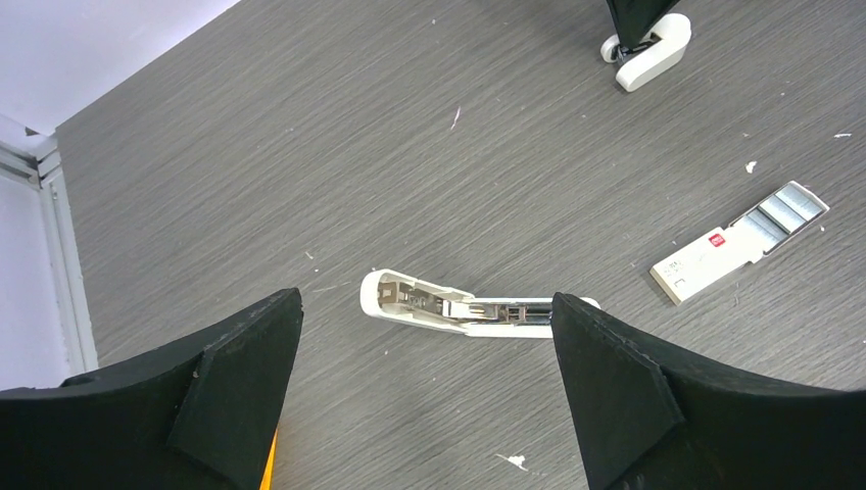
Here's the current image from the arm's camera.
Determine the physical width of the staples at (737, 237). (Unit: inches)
Approximately 1.2 inches.

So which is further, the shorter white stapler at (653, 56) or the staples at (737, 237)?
Farther: the shorter white stapler

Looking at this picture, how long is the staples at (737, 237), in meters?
0.121 meters or so.

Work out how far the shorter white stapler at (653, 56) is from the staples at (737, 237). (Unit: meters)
approx 0.160 meters

